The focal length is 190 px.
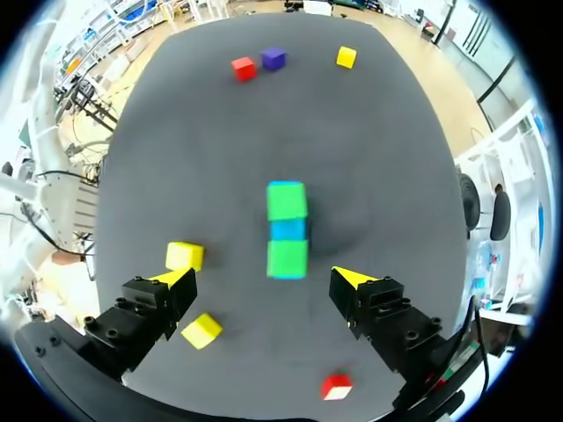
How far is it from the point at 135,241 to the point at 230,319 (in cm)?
17.8

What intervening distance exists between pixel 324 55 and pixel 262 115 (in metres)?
0.201

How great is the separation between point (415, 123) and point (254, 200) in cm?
29.9

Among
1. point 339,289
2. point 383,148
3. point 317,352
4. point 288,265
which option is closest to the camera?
point 339,289

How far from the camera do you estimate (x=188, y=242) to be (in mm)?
215

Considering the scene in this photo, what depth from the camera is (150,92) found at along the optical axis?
0.928ft

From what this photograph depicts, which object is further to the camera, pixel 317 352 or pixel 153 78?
pixel 153 78

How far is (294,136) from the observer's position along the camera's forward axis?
231 millimetres

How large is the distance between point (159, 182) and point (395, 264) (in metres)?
0.340

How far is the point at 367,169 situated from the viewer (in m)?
0.214

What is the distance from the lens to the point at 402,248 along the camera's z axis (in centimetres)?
19.0

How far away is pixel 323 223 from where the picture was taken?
0.678ft

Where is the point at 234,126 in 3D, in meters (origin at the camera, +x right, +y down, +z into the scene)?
(-0.049, -0.111, 0.242)

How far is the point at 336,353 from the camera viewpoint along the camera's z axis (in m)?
0.171

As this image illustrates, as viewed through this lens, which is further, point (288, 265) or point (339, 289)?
point (288, 265)

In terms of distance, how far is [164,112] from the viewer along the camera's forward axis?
26.4 centimetres

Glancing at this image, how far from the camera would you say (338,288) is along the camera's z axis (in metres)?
0.090

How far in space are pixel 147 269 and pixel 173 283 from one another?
0.644 feet

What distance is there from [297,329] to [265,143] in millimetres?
236

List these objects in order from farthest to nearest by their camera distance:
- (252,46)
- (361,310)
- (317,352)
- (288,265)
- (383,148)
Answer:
(252,46) → (383,148) → (317,352) → (288,265) → (361,310)

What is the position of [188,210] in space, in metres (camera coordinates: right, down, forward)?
(-0.103, 0.007, 0.223)

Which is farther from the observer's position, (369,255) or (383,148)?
(383,148)

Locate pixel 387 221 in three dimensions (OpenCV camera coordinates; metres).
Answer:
(0.148, 0.021, 0.199)
